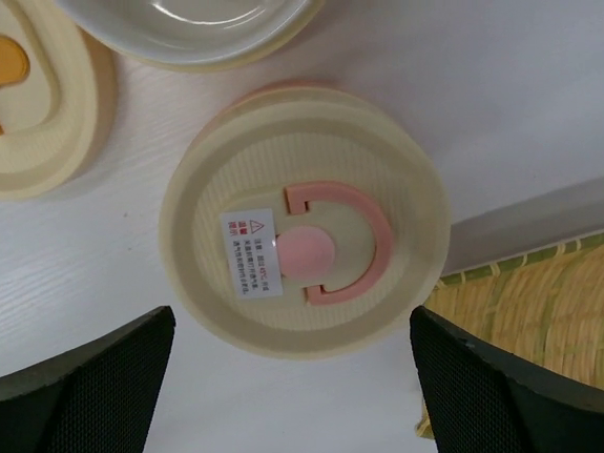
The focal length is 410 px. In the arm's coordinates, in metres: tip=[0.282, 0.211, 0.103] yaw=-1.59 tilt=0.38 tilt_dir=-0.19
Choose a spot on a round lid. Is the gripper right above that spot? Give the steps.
Round lid: pixel (305, 223)
Spot straight below the gripper: (286, 278)
Gap right in the picture ≈ 0.008 m
Gap up in the picture ≈ 0.024 m
Picture right, in the arm's axes = (cos(yaw), sin(yaw)) = (cos(-1.59), sin(-1.59)) = (-0.019, -1.000)
Picture up, in the arm's axes = (-sin(yaw), cos(yaw)) = (1.000, -0.019)
Move = gap right * picture right + gap up * picture up = 0.008 * (-0.019, -1.000) + 0.024 * (1.000, -0.019) = (0.024, -0.008) m
New position = tip + move = (0.282, 0.211) + (0.024, -0.008) = (0.306, 0.203) m
Length of the move = sqrt(0.024^2 + (-0.008)^2) = 0.025 m
Lined up (within 0.02 m)? 0.025 >= 0.02, so no
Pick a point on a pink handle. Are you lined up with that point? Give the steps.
Pink handle: pixel (310, 191)
Spot straight below the gripper: (286, 278)
Gap right in the picture ≈ 0.009 m
Gap up in the picture ≈ 0.036 m
Picture right, in the arm's axes = (cos(yaw), sin(yaw)) = (cos(-1.59), sin(-1.59)) = (-0.019, -1.000)
Picture up, in the arm's axes = (-sin(yaw), cos(yaw)) = (1.000, -0.019)
Move = gap right * picture right + gap up * picture up = 0.009 * (-0.019, -1.000) + 0.036 * (1.000, -0.019) = (0.036, -0.010) m
New position = tip + move = (0.282, 0.211) + (0.036, -0.010) = (0.318, 0.201) m
Length of the move = sqrt(0.036^2 + (-0.010)^2) = 0.037 m
Lined up (within 0.02 m)? 0.037 >= 0.02, so no
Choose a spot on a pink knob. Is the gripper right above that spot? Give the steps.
Pink knob: pixel (307, 251)
Spot straight below the gripper: (286, 278)
Gap right in the picture ≈ 0.009 m
Gap up in the picture ≈ 0.012 m
Picture right, in the arm's axes = (cos(yaw), sin(yaw)) = (cos(-1.59), sin(-1.59)) = (-0.019, -1.000)
Picture up, in the arm's axes = (-sin(yaw), cos(yaw)) = (1.000, -0.019)
Move = gap right * picture right + gap up * picture up = 0.009 * (-0.019, -1.000) + 0.012 * (1.000, -0.019) = (0.012, -0.009) m
New position = tip + move = (0.282, 0.211) + (0.012, -0.009) = (0.294, 0.202) m
Length of the move = sqrt(0.012^2 + (-0.009)^2) = 0.015 m
Lined up (within 0.02 m)? 0.015 < 0.02, so yes
